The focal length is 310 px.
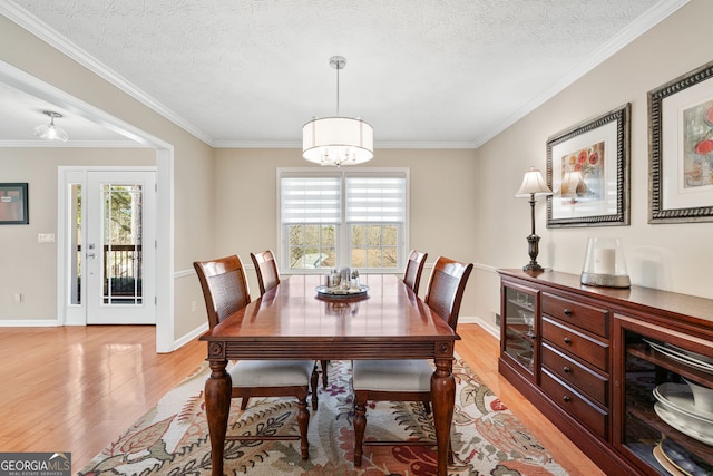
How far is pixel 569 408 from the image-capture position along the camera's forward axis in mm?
1890

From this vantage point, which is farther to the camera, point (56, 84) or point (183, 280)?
point (183, 280)

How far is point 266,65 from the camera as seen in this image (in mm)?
2359

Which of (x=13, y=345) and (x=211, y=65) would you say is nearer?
(x=211, y=65)

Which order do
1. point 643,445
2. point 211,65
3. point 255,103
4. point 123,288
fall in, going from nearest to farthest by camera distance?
point 643,445, point 211,65, point 255,103, point 123,288

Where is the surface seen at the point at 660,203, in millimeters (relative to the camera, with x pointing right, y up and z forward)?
(1721, 196, 1779)

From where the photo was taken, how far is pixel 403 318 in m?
1.58

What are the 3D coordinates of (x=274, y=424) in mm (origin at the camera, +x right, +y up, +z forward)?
(-530, -1204, 2031)

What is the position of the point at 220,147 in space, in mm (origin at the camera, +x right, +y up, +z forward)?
(-1868, 1235, 4297)

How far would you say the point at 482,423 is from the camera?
6.71 ft

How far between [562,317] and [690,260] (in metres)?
0.68

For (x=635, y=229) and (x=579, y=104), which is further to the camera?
(x=579, y=104)

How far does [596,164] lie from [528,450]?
1949 mm

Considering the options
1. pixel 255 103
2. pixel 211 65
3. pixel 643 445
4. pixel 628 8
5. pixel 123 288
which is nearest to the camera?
pixel 643 445

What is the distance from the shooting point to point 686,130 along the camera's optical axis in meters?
1.63

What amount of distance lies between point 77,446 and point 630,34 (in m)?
4.11

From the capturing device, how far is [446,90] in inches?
111

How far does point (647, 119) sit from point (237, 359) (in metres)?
2.59

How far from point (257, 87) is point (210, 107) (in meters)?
0.77

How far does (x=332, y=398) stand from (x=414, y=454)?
0.79 metres

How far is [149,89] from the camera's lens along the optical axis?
279 centimetres

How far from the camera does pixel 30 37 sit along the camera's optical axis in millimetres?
1896

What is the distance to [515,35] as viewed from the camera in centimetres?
202
